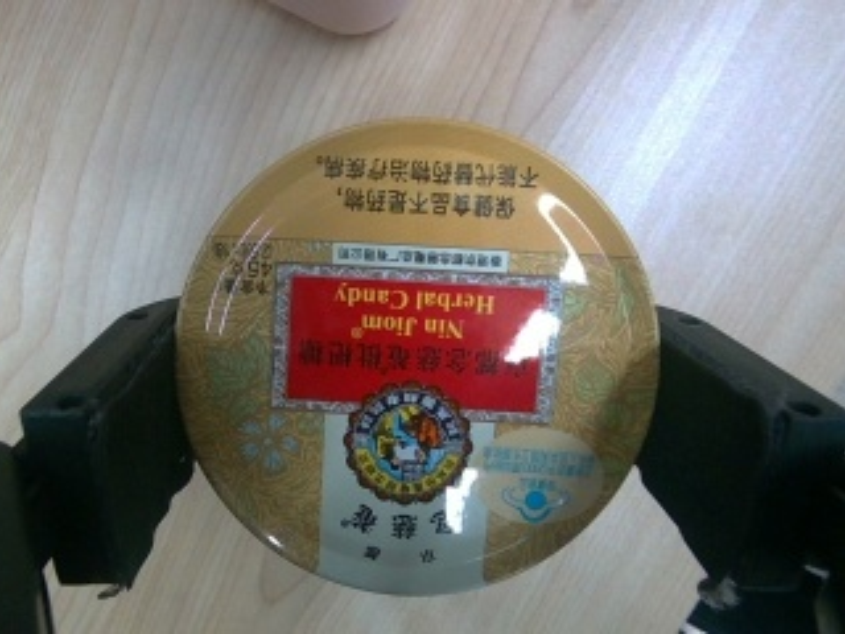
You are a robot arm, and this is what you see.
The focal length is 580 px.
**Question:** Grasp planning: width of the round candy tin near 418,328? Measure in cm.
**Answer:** 6.9

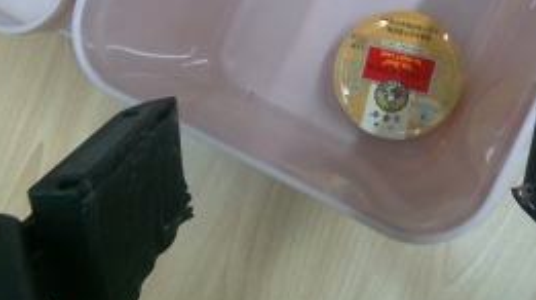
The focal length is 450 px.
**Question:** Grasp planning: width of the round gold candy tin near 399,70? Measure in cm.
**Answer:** 6.9

